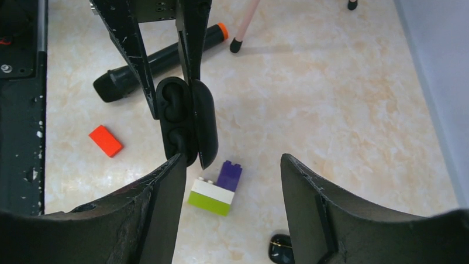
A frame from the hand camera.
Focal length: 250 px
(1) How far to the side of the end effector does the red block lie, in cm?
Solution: left 20 centimeters
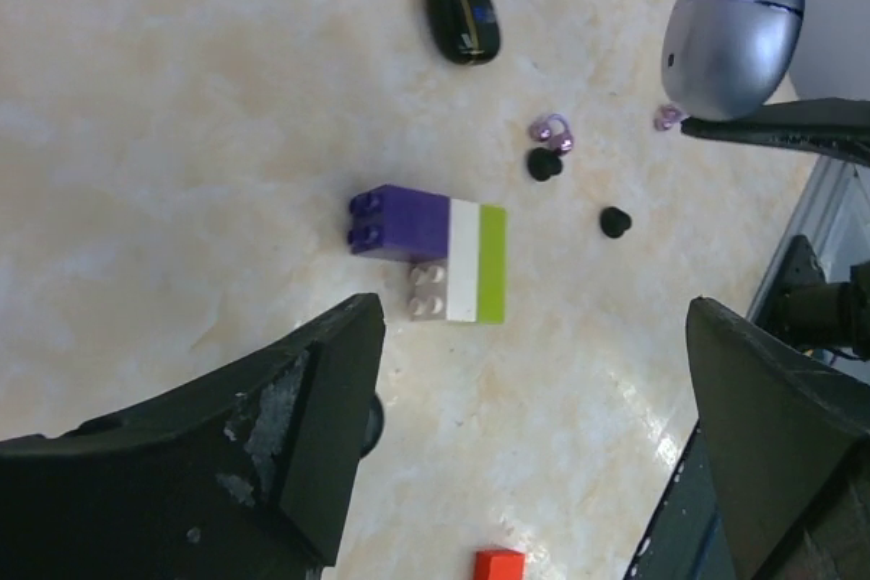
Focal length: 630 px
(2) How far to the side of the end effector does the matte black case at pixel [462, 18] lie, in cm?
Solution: left 4 centimeters
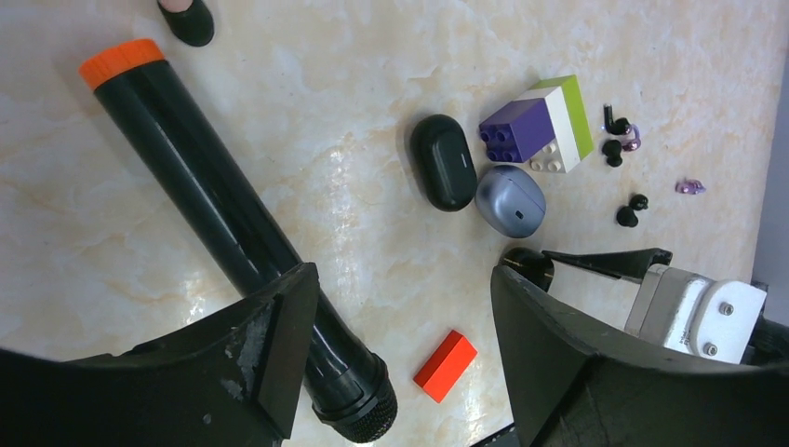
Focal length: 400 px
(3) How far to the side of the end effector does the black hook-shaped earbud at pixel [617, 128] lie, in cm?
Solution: right 20 centimeters
